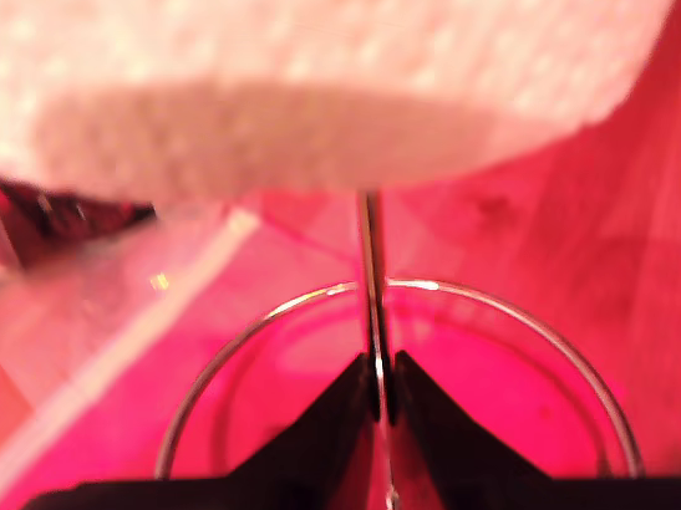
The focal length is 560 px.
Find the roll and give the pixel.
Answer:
[331, 54]

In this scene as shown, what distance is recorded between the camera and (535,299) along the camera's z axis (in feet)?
0.710

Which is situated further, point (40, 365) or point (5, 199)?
point (5, 199)

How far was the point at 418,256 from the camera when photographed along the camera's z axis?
0.789ft

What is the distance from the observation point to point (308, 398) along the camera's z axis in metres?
0.203

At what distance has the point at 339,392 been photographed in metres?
0.110

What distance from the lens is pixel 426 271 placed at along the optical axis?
0.234 m

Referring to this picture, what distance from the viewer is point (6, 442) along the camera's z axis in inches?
8.25

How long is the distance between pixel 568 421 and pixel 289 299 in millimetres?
115

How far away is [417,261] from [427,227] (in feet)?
0.069

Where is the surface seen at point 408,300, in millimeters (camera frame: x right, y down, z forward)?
(28, 18, 226)

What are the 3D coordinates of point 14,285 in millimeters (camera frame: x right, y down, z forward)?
(-149, 14, 265)

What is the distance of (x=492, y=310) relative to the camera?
21.7 centimetres

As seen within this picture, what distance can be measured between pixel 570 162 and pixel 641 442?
139mm

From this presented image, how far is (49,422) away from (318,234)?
0.419 ft

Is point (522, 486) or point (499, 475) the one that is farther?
point (499, 475)

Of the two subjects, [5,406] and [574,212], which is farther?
[574,212]

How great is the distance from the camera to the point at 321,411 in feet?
0.334
